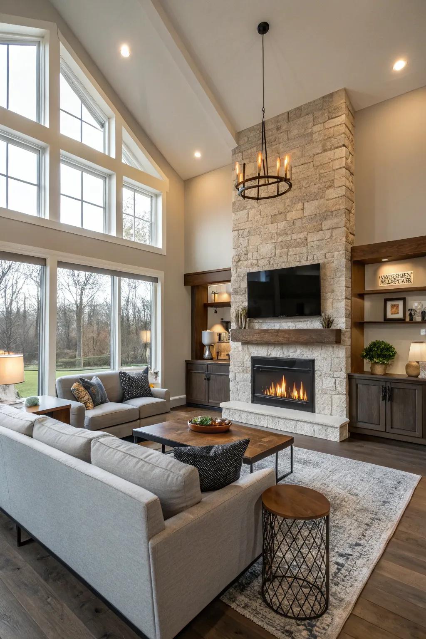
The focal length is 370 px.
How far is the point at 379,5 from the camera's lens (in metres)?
4.09

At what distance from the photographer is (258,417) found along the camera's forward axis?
5.52 metres

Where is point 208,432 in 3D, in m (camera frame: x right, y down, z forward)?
(-0.04, 1.04, 3.38)

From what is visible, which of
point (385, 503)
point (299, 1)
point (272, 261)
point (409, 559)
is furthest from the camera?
point (272, 261)

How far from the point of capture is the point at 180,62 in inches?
200

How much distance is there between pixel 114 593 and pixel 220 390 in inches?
197

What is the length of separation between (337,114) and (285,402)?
412 cm

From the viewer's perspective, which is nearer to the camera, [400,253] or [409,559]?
[409,559]

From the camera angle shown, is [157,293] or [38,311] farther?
[157,293]

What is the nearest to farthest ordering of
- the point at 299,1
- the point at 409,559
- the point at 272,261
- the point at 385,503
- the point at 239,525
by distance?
the point at 239,525 < the point at 409,559 < the point at 385,503 < the point at 299,1 < the point at 272,261

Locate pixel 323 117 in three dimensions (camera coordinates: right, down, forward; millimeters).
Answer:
(1551, -2853, 5168)

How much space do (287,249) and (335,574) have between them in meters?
4.27

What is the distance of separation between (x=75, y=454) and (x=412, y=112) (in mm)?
5591

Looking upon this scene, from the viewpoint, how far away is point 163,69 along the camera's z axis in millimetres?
5383

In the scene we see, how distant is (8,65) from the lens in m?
4.75

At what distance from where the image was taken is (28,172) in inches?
192

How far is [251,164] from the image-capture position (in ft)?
19.7

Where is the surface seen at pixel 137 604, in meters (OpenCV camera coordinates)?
(-0.31, 1.19, 1.53)

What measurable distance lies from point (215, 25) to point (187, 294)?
4222 millimetres

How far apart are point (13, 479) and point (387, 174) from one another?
17.9 feet

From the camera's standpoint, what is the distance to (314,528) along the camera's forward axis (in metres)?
2.57

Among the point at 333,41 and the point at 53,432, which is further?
the point at 333,41

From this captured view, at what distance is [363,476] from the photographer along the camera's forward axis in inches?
140
